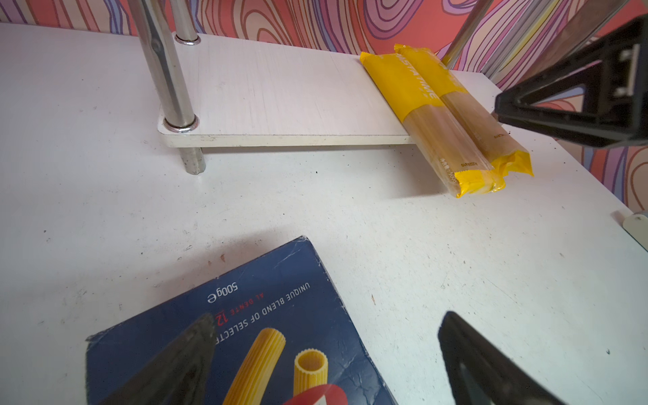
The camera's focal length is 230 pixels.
Query: Report the depth value at the point at 250,134.
Result: 24.4 cm.
Query: Looking at this photo, what's the depth of the point at 58,239?
Result: 20.6 cm.
Query: How do the point at 362,109 and the point at 422,337 compare, which is closer to the camera?
Result: The point at 422,337.
Query: How far away does the point at 405,44 sit from the point where this was shot?
Result: 60.6 cm.
Query: Report the point-to-point distance between the point at 250,134 and the point at 422,337.
Result: 27.0 cm.
Query: If I'm looking through this camera, how far away is the point at 455,216?
Result: 34.4 cm.
Query: Tell me how far into the scene the point at 69,126 sits, measured from the camera.
Result: 26.9 cm.
Query: So how far is the point at 69,126 from the point at 58,239?
Result: 14.5 cm.
